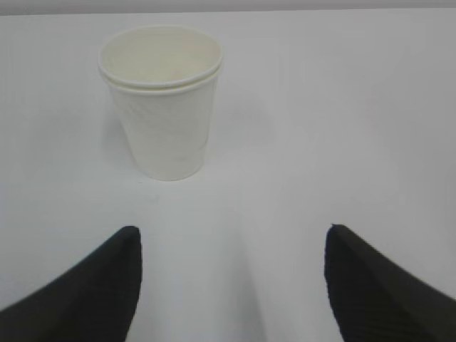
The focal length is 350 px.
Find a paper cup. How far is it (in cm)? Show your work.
Pixel: (160, 70)
Endpoints: (140, 169), (166, 26)
Apparent size = sqrt((166 - 140)^2 + (169 - 26)^2) = 145 px
Real size ≈ 9.6 cm
Distance = focal length * real size / apparent size = 350 * 9.6 / 145 = 23.2 cm
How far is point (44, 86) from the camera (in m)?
0.31
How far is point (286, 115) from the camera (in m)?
0.31
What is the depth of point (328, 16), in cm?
45.8
